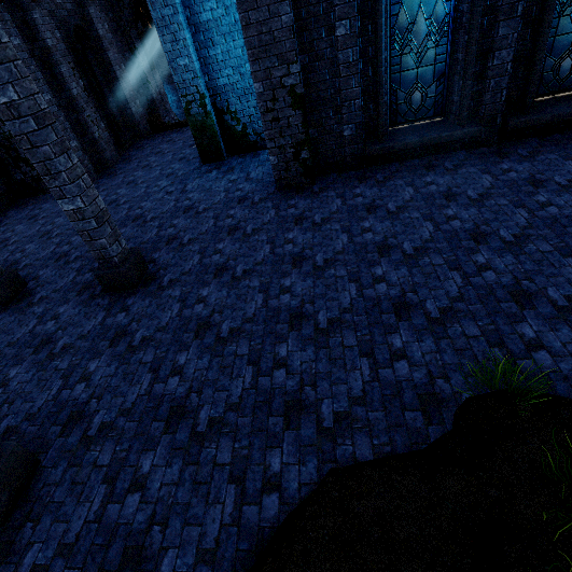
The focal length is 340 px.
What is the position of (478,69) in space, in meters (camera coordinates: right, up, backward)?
(3.99, 4.50, -7.51)

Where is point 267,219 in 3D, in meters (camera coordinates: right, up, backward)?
(-0.43, 1.49, -7.78)

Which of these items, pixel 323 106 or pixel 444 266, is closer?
pixel 444 266

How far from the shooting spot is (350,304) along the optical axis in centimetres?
519

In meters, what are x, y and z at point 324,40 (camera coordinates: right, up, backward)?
(0.77, 5.02, -7.25)

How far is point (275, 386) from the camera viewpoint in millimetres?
4308

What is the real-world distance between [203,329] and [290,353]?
156 centimetres

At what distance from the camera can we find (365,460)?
344cm

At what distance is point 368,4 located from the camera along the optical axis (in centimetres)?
688

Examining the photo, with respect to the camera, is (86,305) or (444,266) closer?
(444,266)

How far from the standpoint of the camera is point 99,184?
12397mm

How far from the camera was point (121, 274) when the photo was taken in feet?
20.9

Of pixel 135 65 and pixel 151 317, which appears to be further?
pixel 135 65

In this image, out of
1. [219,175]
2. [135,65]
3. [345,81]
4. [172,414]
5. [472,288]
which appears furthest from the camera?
[135,65]

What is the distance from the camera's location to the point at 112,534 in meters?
3.29

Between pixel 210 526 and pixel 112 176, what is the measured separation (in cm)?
1306

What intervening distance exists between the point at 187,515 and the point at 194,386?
1553 millimetres

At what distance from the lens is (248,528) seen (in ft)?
10.3

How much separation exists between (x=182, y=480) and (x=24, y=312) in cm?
547

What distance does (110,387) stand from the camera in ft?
15.7

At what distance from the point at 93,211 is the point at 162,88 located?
17.3 metres

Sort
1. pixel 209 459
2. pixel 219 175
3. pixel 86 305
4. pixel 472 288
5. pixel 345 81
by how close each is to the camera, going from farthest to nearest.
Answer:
pixel 219 175 → pixel 345 81 → pixel 86 305 → pixel 472 288 → pixel 209 459

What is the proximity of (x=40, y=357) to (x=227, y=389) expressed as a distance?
11.8 ft
